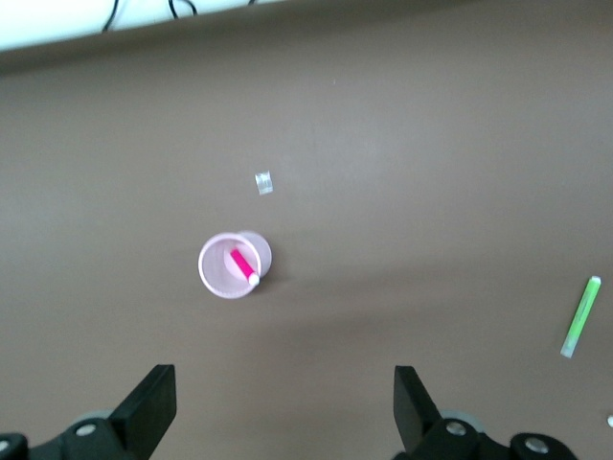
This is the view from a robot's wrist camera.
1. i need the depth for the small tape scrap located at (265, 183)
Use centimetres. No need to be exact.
Roughly 61 centimeters.
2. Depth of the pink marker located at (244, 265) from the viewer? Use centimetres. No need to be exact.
It's about 55 centimeters away.
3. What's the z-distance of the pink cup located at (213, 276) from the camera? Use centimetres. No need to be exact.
56 centimeters or so.
